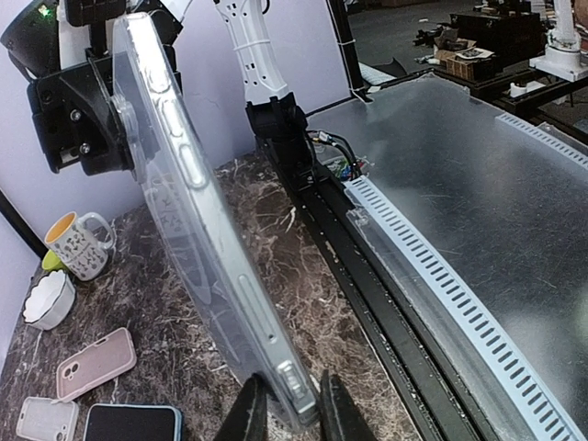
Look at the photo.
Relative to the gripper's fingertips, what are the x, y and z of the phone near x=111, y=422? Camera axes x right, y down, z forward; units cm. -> (-21.9, 19.4, 20.1)
